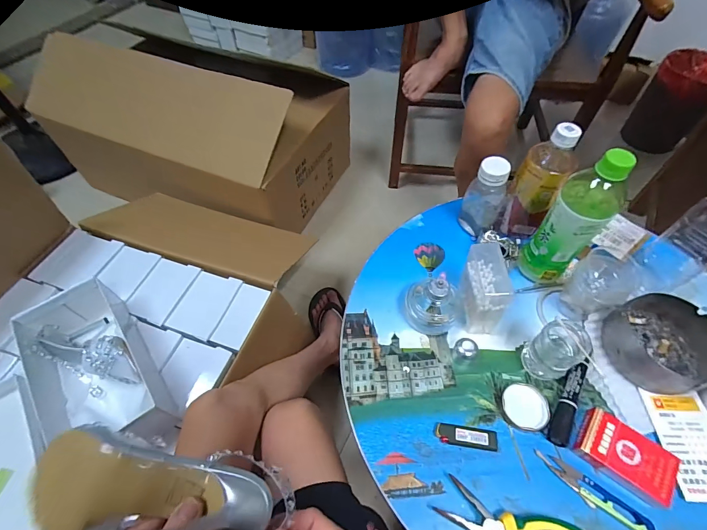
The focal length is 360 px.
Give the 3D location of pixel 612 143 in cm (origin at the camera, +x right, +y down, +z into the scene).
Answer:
(115.9, -54.7, 159.6)

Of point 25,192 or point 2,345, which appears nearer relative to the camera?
point 2,345

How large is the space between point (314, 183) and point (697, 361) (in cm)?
103.0

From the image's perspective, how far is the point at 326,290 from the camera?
3.496 ft

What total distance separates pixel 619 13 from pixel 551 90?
746 mm

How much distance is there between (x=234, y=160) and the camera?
3.740 ft

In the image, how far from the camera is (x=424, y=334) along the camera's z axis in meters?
0.490

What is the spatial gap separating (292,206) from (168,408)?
0.658 m

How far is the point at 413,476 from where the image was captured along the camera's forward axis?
1.296 feet

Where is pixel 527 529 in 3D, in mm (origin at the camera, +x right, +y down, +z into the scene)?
(172, 262, 353)

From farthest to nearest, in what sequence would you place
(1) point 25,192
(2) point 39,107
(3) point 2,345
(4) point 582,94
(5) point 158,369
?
(2) point 39,107 → (4) point 582,94 → (1) point 25,192 → (3) point 2,345 → (5) point 158,369

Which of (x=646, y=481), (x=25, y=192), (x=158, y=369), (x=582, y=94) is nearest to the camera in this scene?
(x=646, y=481)

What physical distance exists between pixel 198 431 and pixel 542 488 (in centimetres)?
44.3

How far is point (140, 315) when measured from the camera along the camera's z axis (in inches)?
28.22

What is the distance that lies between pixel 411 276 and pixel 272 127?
853 millimetres

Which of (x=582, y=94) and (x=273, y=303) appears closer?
(x=273, y=303)

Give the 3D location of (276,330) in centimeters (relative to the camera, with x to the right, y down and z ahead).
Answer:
(-16.2, 13.6, 74.6)

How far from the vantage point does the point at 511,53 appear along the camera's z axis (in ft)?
2.637

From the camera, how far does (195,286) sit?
752mm

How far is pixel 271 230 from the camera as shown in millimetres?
1034

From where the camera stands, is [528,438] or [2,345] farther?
[2,345]

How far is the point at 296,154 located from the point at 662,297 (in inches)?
34.61

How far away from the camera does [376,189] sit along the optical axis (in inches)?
54.95
